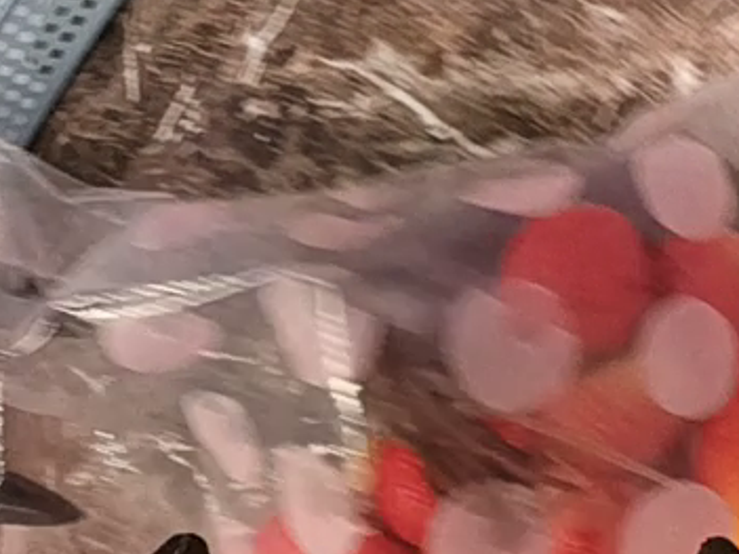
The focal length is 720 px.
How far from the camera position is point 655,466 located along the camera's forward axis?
0.141m

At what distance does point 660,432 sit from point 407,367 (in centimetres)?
5.6

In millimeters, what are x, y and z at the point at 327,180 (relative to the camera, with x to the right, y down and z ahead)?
(-20, -44, 330)

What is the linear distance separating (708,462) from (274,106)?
286 mm

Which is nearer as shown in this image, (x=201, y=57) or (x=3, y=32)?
(x=201, y=57)

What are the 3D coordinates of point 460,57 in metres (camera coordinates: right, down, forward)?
(0.039, -0.096, 0.304)

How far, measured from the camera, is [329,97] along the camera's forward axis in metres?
0.344

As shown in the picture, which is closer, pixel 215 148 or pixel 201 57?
pixel 215 148

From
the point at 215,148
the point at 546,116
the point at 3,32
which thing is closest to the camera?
the point at 546,116

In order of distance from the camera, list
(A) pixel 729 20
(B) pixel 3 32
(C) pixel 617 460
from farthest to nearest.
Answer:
(B) pixel 3 32
(A) pixel 729 20
(C) pixel 617 460

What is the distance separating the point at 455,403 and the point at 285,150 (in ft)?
0.774

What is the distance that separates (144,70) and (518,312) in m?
0.388

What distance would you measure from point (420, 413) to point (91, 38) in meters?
0.473

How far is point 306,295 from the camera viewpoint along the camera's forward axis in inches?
5.74

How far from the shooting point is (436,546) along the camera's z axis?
139 millimetres

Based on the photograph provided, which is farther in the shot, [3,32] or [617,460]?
[3,32]

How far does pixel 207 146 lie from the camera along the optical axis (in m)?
0.389

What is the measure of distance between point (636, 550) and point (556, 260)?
65 mm

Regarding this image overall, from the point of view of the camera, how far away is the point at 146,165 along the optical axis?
0.420m

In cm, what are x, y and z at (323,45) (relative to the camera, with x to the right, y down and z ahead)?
(-2.5, -11.8, 35.7)

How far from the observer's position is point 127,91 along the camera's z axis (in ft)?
1.508

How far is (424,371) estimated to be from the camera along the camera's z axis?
0.140 m

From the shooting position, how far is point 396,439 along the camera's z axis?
14.2 cm
